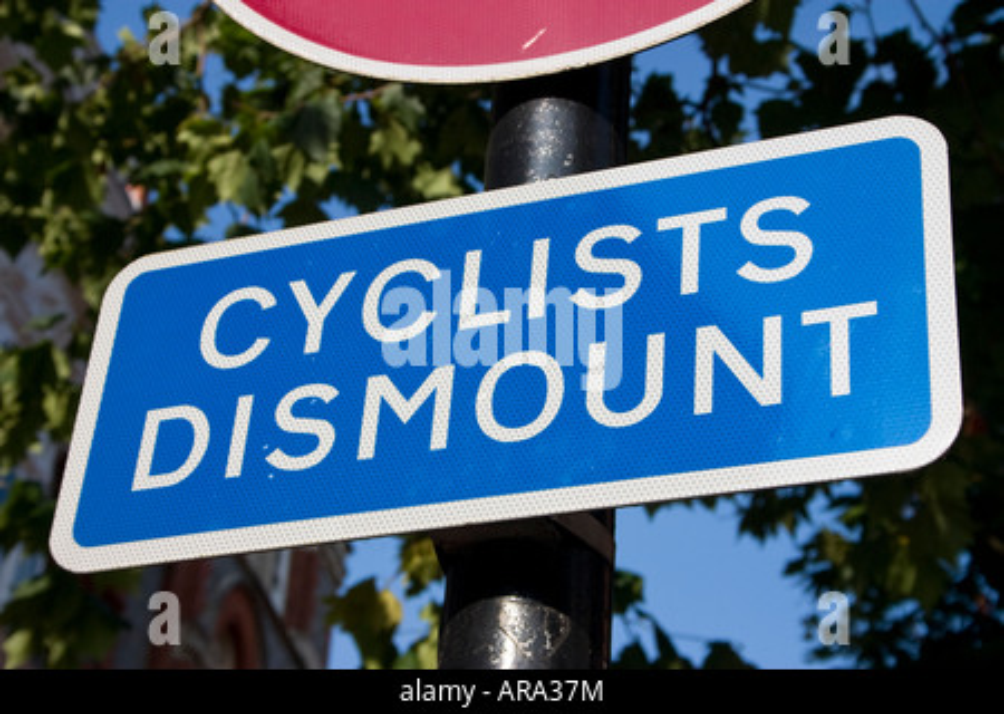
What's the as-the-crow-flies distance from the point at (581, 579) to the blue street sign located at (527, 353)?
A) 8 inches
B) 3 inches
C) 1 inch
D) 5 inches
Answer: D
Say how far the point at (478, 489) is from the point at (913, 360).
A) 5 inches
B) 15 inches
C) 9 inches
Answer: C
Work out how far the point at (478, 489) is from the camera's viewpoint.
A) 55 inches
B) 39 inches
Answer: B
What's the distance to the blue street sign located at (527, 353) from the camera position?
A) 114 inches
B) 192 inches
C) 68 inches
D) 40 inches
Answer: D
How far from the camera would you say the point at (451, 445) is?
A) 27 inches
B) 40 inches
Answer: B
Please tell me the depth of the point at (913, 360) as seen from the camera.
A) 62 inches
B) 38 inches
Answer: B
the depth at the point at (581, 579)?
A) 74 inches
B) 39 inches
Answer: B
